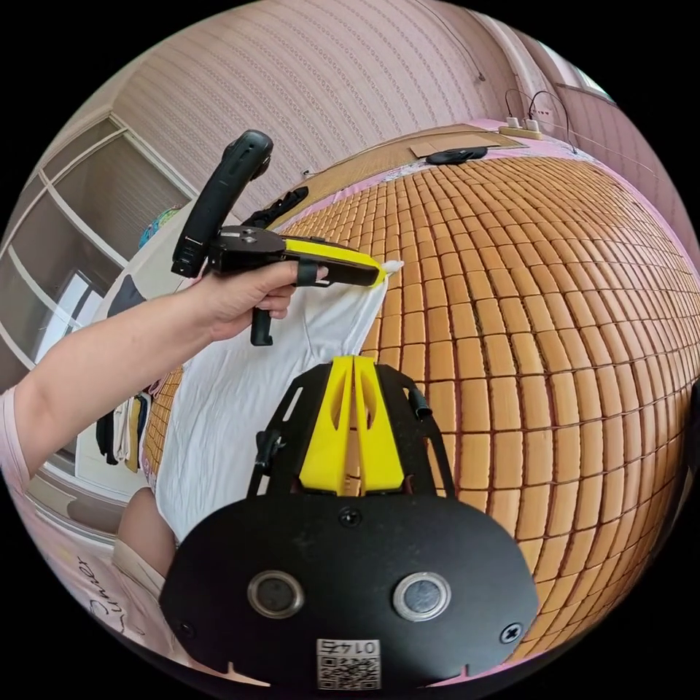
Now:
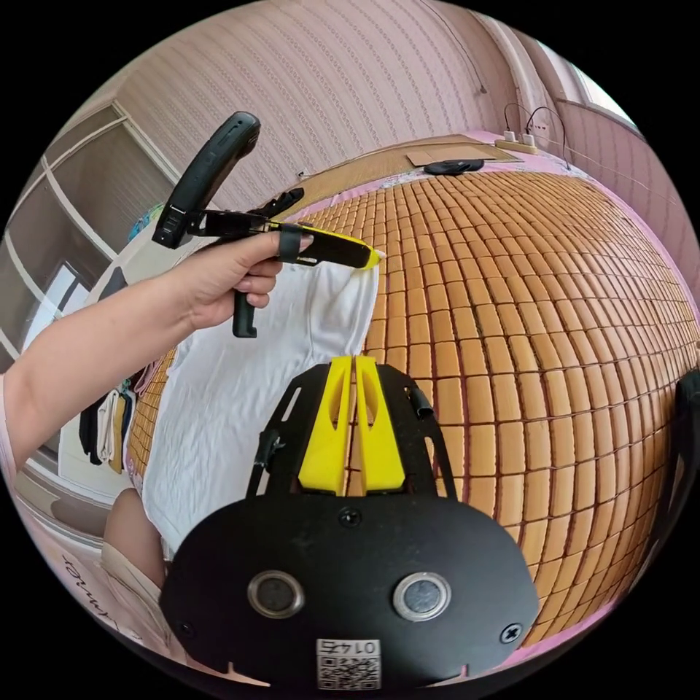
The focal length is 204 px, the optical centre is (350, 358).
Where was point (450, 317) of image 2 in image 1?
[448, 314]
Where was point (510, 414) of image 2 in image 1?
[509, 423]
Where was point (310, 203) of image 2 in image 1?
[313, 202]
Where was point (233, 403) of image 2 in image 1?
[237, 403]
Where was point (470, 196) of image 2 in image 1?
[473, 184]
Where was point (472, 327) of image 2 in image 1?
[471, 324]
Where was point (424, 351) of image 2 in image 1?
[420, 351]
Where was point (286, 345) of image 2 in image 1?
[287, 344]
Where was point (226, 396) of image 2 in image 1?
[231, 396]
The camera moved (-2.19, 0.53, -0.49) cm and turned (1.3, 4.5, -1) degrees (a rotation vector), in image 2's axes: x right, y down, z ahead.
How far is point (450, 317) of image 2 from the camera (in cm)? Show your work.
In image 1: (448, 314)
Lens distortion: too large to triangulate
Estimated depth ≈ 18.6 cm
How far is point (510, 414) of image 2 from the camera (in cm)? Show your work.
In image 1: (509, 423)
Lens distortion: too large to triangulate
Estimated depth ≈ 12.3 cm
